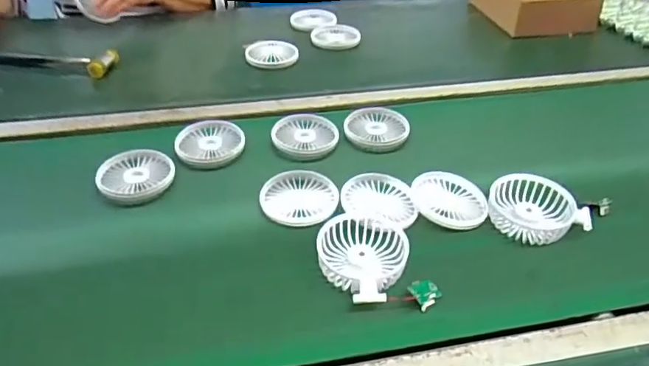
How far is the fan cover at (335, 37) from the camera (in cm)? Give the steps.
Endpoints: (310, 37), (361, 37)
True size: about 9.2 cm
Apparent size = 361 - 310 = 51 px
Focal length: about 510 px
Distance = focal length * true size / apparent size = 510 * 9.2 / 51 = 92.0 cm
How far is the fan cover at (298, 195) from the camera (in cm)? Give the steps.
Endpoints: (258, 199), (339, 199)
True size: about 9.2 cm
Apparent size = 339 - 258 = 81 px
Distance = focal length * true size / apparent size = 510 * 9.2 / 81 = 57.9 cm
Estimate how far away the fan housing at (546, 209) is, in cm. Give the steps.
Endpoints: (487, 202), (592, 223)
True size: about 11.9 cm
Apparent size = sqrt((592 - 487)^2 + (223 - 202)^2) = 107 px
Distance = focal length * true size / apparent size = 510 * 11.9 / 107 = 56.7 cm
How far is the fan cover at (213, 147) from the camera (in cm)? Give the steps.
Endpoints: (174, 144), (245, 144)
True size: about 9.3 cm
Apparent size = 245 - 174 = 71 px
Distance = focal length * true size / apparent size = 510 * 9.3 / 71 = 66.8 cm
